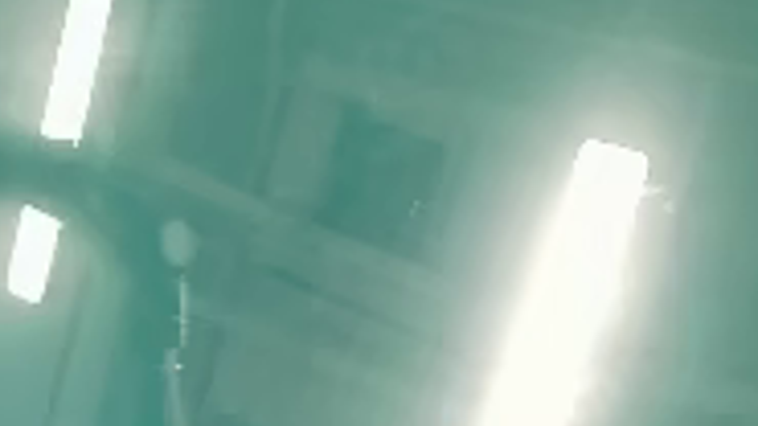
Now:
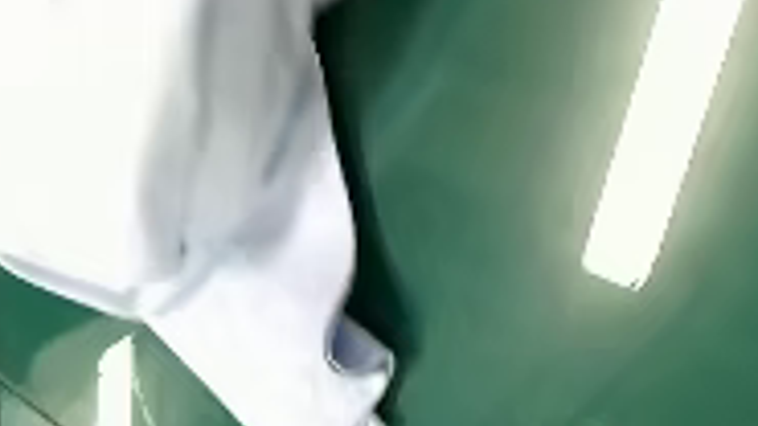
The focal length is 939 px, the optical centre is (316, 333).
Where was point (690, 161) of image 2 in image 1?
[602, 366]
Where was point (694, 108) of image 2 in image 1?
[605, 327]
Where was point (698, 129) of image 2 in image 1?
[608, 342]
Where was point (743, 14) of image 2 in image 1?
[637, 265]
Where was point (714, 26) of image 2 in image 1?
[618, 272]
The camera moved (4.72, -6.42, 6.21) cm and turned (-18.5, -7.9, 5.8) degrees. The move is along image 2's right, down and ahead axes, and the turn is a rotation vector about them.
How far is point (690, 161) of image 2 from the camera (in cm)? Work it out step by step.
Match in image 1: (602, 366)
Lens distortion: small
Corrected for the turn = (602, 366) rotated by (18.5, 7.9, -5.8) degrees = (756, 8)
Parallax in y = 8 − 161 = -153 px
Pixels from centre = 8 − 333 = -325 px
Depth = (focal length × move down − pixels from centre × move ahead) / parallax = (939 × (-6.42) − (-325) × 6.21) / (-153) = (-6028.38 − (-2018.25)) / (-153) = -4010.13 / (-153) = 26.2 cm
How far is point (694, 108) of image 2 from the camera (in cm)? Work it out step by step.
Match in image 1: (605, 327)
Lens distortion: small
Corrected for the turn = (605, 327) rotated by (18.5, 7.9, -5.8) degrees = (760, -39)
Parallax in y = -39 − 108 = -147 px
Pixels from centre = -39 − 333 = -372 px
Depth = (focal length × move down − pixels from centre × move ahead) / parallax = (939 × (-6.42) − (-372) × 6.21) / (-147) = (-6028.38 − (-2310.12)) / (-147) = -3718.26 / (-147) = 25.3 cm
